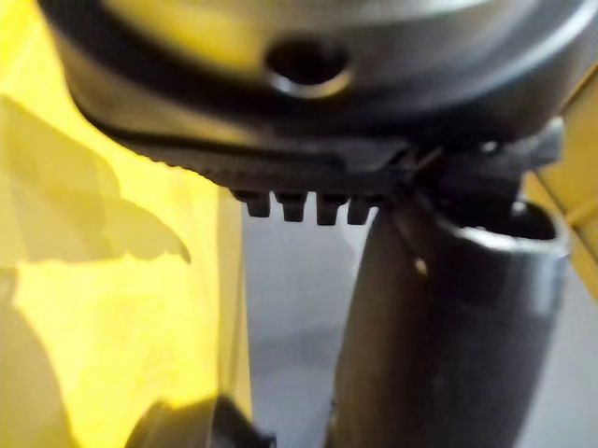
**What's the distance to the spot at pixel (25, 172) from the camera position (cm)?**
approx. 11.5 cm

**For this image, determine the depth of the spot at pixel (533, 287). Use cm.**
approx. 4.4 cm

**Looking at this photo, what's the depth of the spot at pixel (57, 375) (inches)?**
approx. 4.3 in

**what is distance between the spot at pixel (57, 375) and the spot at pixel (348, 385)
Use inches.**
approx. 4.7 in

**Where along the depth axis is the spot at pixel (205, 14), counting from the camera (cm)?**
approx. 4.0 cm

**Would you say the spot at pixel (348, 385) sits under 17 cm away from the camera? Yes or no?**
yes

